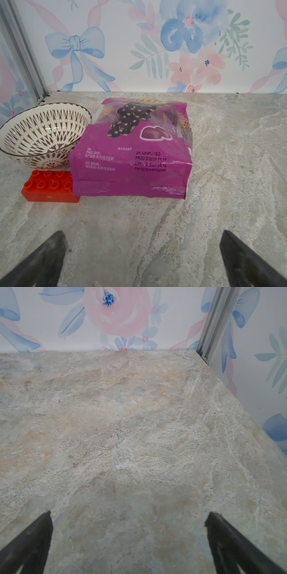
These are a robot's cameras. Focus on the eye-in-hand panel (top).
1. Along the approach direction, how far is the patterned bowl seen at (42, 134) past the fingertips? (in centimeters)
16.9 cm
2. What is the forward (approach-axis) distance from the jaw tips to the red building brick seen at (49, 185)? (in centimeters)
9.1 cm
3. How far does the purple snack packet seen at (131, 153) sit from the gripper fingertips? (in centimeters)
8.6 cm
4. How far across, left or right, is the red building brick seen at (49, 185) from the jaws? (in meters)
0.114 m to the left
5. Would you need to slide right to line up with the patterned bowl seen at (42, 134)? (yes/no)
no
